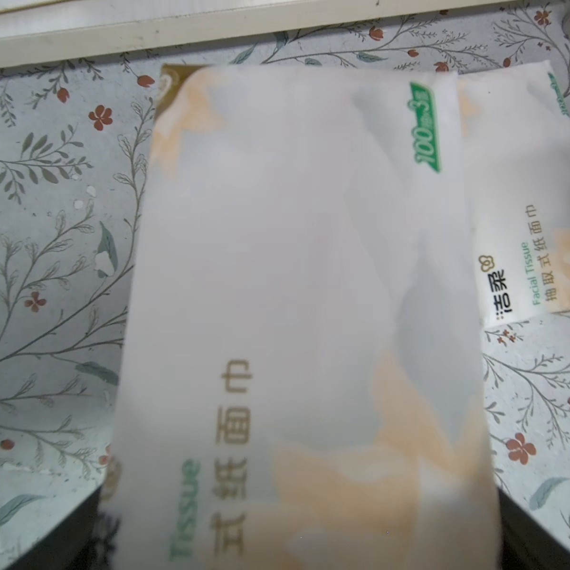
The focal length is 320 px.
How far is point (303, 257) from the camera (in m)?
0.07
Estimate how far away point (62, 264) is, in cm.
20.5
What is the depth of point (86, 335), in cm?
20.0
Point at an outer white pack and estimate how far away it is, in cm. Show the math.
Position in the image: (547, 262)
Edges: (503, 69), (558, 311)
Size in the image = √((558 − 503)² + (311 − 69)²) = 248 px
Physical size ≈ 12.6 cm
Depth = focal length × physical size ÷ size in the image = 320 × 12.6 ÷ 248 = 16.3 cm
